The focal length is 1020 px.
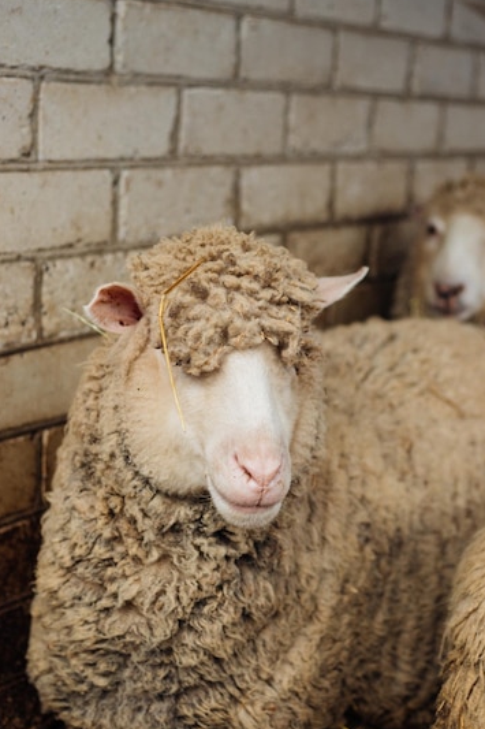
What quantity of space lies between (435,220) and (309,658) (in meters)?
2.96

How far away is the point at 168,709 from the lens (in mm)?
2577

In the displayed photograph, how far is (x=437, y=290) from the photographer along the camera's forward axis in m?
4.94

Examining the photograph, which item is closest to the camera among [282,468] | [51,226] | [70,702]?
[282,468]

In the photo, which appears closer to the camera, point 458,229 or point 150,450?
point 150,450

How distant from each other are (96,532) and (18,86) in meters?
1.38

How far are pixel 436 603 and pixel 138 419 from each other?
1.28 meters

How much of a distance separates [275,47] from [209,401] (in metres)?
2.31

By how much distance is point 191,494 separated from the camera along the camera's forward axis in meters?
2.43

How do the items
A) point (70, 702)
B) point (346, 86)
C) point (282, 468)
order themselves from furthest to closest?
point (346, 86)
point (70, 702)
point (282, 468)

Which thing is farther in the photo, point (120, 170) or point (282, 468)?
point (120, 170)

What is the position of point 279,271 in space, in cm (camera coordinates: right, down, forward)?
(9, -22, 245)

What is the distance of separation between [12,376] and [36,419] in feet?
0.60

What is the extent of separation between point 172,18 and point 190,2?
0.40 ft

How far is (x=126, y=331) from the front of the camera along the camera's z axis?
256 centimetres

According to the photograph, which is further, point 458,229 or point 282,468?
point 458,229

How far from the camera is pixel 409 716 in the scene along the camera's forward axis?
126 inches

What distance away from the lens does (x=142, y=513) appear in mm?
2476

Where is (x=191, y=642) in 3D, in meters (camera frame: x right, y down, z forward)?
(-0.12, 0.68, 2.53)

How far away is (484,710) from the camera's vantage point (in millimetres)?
2464

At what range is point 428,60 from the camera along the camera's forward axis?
524 centimetres

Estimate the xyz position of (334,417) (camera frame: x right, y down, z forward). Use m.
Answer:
(0.28, 0.16, 3.14)

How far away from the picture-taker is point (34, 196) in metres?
3.17
